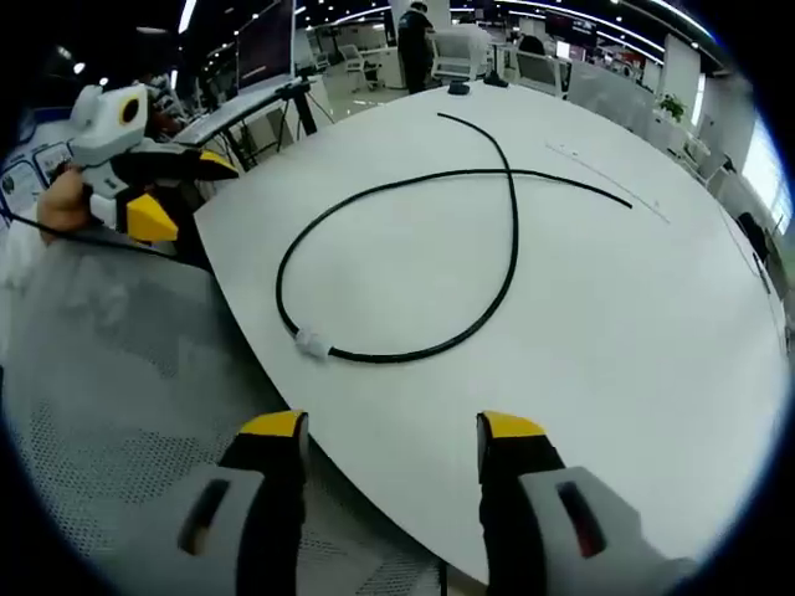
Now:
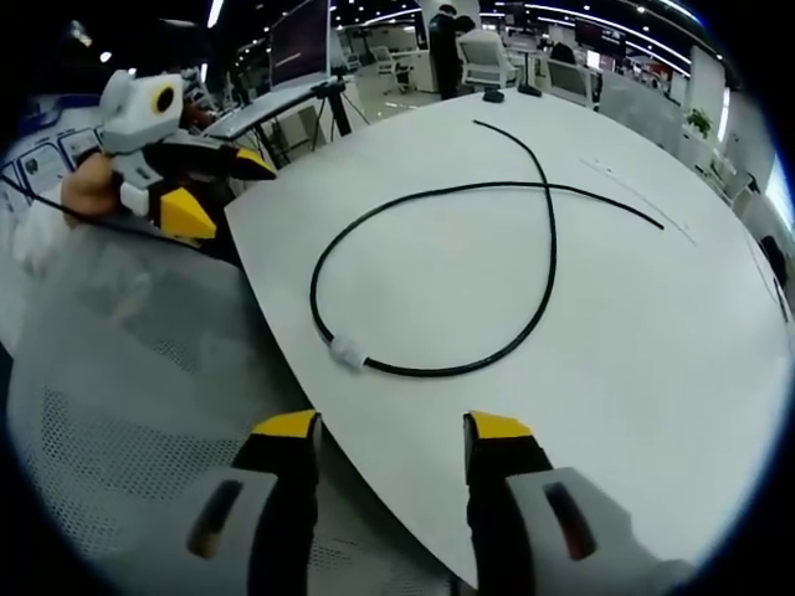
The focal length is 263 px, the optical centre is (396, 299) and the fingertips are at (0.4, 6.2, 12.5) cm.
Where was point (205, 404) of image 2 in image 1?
[179, 404]
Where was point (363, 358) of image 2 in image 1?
[327, 348]
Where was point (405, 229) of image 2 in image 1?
[369, 220]
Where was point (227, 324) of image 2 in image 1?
[201, 329]
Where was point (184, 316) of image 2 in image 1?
[157, 321]
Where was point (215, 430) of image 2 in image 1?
[190, 429]
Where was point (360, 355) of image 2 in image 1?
[324, 345]
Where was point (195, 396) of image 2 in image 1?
[170, 397]
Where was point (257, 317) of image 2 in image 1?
[228, 319]
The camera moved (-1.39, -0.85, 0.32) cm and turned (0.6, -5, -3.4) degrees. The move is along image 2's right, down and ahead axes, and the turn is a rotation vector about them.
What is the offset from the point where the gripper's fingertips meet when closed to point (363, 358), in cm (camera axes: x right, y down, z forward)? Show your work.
Same point in image 1: (327, 348)
Lens distortion: too large to triangulate
Depth by eye ≈ 21.0 cm
Right of the camera ≈ -2.8 cm
Down from the camera ≈ 4.8 cm
Offset = (right, down, depth) - fingertips = (-2.8, 4.8, 21.0) - (0.4, 6.2, 12.5) = (-3.2, -1.4, 8.5) cm
Between the fingers? no
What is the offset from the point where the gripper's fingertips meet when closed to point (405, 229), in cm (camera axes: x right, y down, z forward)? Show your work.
Same point in image 1: (369, 220)
Lens distortion: too large to triangulate
Depth by eye ≈ 30.3 cm
Right of the camera ≈ 1.0 cm
Down from the camera ≈ -8.4 cm
Offset = (right, down, depth) - fingertips = (1.0, -8.4, 30.3) - (0.4, 6.2, 12.5) = (0.6, -14.6, 17.8) cm
Between the fingers? no
